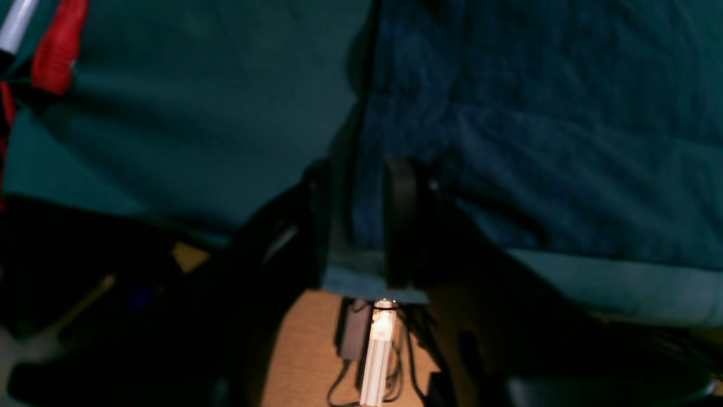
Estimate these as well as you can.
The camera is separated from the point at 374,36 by 18 cm.
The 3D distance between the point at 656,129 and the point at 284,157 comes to 23 cm.
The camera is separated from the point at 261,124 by 17 cm.
